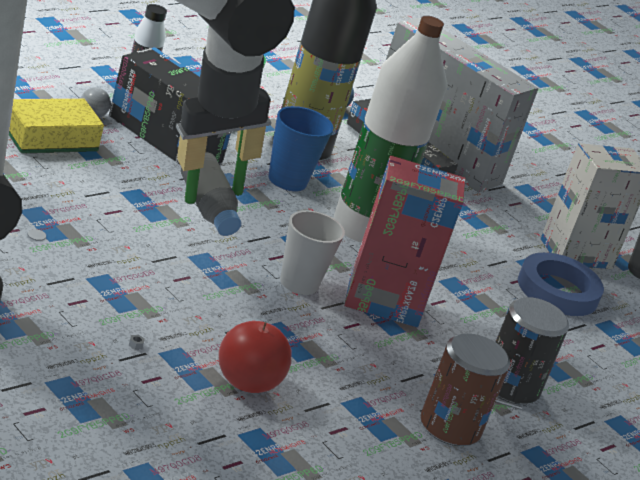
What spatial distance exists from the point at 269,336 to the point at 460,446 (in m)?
0.26

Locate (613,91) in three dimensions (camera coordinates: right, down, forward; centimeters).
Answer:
(50.1, -25.3, 288.9)

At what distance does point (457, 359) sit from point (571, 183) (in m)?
0.53

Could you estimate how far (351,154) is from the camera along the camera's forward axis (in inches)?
96.06

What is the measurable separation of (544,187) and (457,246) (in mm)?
277

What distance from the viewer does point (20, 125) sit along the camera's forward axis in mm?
2190

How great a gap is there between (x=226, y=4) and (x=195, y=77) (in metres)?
0.54

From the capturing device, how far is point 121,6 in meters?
2.65

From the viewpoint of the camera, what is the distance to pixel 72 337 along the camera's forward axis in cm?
189.3

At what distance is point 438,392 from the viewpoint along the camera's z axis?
189.3 centimetres

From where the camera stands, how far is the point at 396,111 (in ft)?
7.01

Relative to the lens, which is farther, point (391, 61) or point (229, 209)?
point (391, 61)

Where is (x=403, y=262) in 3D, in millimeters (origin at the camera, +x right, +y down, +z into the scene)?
(101, 27, 2054)

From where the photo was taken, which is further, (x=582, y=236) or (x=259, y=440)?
(x=582, y=236)

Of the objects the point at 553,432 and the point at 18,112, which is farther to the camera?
the point at 18,112

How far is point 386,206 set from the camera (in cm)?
201.9

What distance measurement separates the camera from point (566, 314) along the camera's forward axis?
2.22 meters
